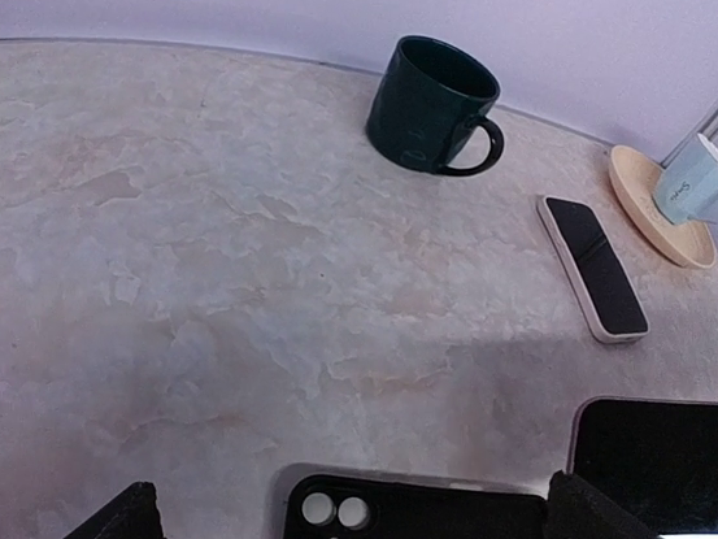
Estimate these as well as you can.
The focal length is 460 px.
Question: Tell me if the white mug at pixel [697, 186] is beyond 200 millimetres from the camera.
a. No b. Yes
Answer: b

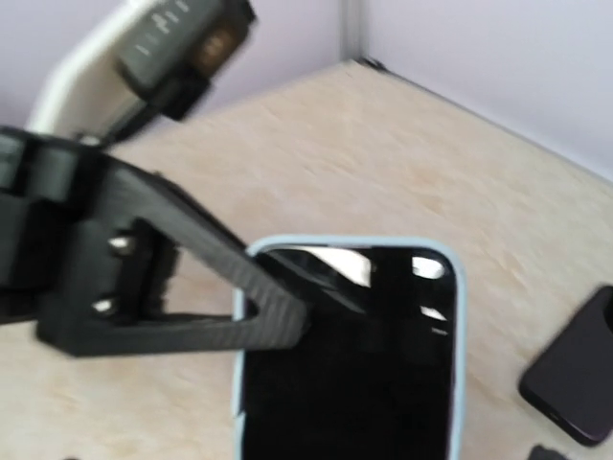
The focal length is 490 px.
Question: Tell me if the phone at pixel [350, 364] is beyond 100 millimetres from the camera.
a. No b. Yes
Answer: b

